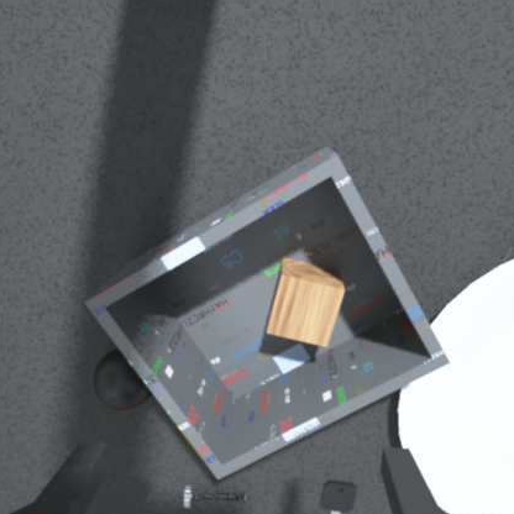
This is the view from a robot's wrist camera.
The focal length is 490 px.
the bolt at (210, 496) forward separation from the jaw tips along the tool axis (cm): 16.5
offset from gripper axis to the cube at (305, 302) (cm): right 2.4; up 0.6
the key at (337, 502) depth (from camera) (cm): 36.6
pre-approach gripper alignment for the bolt at (210, 496) (cm): left 4.2; down 15.6
distance from fingertips to the bin at (226, 309) (cm): 17.0
